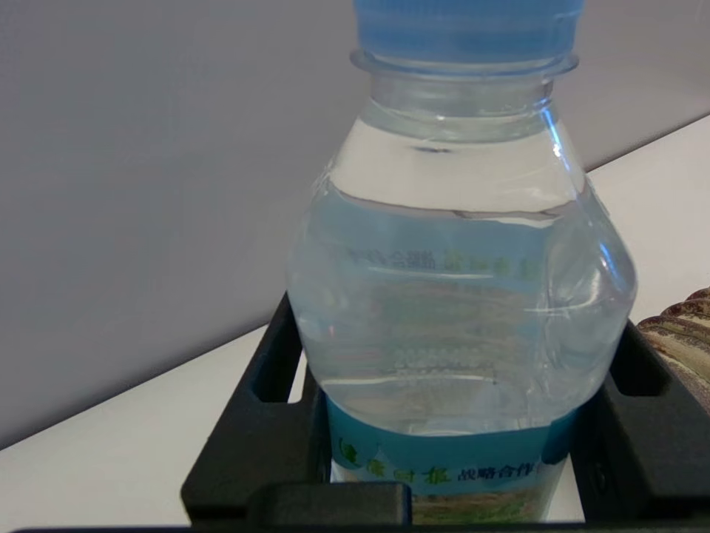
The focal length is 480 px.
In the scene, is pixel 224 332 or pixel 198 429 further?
pixel 224 332

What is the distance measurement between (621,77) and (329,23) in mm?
252

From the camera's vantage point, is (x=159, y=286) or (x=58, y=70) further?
(x=159, y=286)

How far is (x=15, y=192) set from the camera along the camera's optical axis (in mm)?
166

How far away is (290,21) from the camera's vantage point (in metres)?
0.185

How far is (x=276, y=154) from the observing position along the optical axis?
21.3 cm

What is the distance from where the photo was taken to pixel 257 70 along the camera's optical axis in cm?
18.8

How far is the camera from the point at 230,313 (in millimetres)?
247

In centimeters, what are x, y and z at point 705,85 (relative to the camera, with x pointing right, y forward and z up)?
(33.7, 42.4, 17.5)

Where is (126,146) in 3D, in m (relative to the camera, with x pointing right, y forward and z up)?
(-0.080, 0.178, 0.042)

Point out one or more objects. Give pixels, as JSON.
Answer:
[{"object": "soda water", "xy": [461, 295]}]

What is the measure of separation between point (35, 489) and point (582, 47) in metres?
0.360

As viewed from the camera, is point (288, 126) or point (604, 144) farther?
point (604, 144)

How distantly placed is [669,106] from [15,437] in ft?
1.690

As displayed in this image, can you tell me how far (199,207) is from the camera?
206 millimetres

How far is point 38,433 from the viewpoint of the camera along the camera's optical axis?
0.719ft

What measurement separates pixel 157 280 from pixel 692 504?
0.202m

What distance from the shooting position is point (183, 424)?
211mm
